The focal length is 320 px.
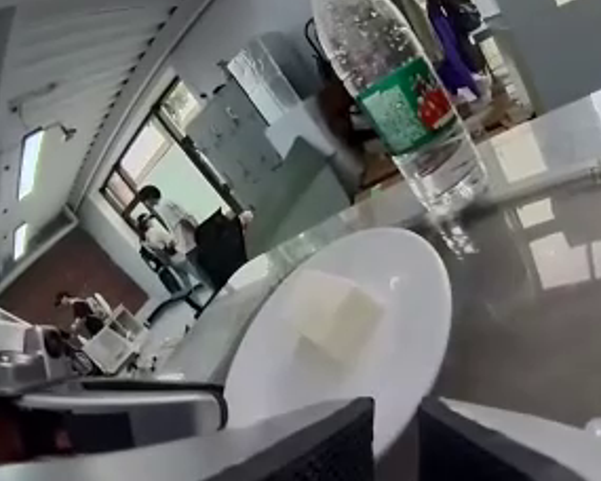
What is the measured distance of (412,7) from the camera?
190.6cm

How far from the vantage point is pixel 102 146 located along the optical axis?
4.593m

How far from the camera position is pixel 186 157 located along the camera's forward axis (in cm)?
451.0

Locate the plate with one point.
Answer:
(336, 328)

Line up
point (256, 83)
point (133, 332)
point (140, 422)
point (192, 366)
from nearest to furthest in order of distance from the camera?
point (140, 422)
point (192, 366)
point (256, 83)
point (133, 332)

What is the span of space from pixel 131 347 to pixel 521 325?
4.757m

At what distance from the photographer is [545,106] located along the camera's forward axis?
1.094 meters

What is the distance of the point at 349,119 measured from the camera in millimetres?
2572

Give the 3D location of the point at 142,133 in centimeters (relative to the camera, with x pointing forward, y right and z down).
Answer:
(461.1, -237.2, -153.0)

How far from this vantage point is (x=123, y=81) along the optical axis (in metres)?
3.662

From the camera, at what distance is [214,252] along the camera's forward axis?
7.465ft

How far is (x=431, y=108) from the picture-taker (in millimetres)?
201

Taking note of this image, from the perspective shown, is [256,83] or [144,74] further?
[144,74]

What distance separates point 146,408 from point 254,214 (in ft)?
11.110

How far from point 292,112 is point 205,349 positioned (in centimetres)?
257.4

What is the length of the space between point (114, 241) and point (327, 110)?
5.152 m

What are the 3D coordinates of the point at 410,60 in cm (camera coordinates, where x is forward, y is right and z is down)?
(19.4, 7.0, -12.6)
